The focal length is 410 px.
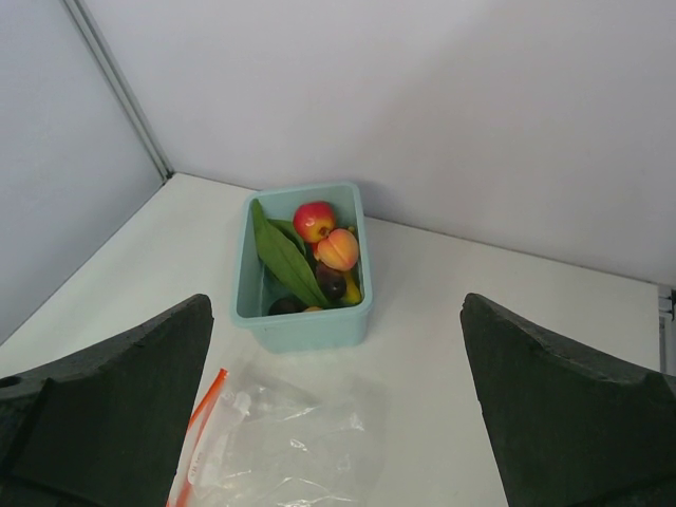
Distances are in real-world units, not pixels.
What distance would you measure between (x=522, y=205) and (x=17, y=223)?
0.98 meters

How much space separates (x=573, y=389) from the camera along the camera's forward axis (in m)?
0.08

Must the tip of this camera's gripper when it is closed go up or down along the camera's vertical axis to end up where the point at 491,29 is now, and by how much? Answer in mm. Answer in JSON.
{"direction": "up", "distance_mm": 314}

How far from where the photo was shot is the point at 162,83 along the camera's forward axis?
34.60 inches

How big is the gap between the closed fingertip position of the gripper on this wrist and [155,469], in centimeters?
7.5

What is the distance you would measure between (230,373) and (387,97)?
0.53m

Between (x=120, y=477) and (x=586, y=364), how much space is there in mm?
99

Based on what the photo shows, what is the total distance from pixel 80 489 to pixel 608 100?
669 mm

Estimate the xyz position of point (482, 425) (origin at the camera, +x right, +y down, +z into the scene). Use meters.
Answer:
(0.207, 0.252, 0.602)

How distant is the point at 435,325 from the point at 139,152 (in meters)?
0.84

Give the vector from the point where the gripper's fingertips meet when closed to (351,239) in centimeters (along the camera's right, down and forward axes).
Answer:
(1.9, -4.2, 58.5)

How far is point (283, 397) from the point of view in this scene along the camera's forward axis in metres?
0.66

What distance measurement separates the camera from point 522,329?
10.5 centimetres

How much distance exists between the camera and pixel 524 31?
0.53 metres

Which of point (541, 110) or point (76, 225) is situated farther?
point (76, 225)

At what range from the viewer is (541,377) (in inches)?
3.58

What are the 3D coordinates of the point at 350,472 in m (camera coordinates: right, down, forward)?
(0.012, 0.310, 0.580)

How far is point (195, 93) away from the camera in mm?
858

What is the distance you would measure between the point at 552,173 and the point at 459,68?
0.23 metres

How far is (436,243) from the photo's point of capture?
0.84 metres

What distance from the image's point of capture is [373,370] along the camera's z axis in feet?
2.22

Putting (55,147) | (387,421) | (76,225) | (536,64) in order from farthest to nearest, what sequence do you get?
(76,225), (55,147), (387,421), (536,64)

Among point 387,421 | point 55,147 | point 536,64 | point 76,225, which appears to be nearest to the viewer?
point 536,64

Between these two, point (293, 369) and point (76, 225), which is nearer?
point (293, 369)

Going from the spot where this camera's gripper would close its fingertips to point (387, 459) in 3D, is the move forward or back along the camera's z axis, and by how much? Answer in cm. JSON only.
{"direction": "forward", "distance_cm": 43.7}

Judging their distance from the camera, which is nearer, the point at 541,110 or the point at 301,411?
the point at 541,110

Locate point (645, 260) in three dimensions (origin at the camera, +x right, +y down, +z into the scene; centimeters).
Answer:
(52.6, 1.2, 70.5)
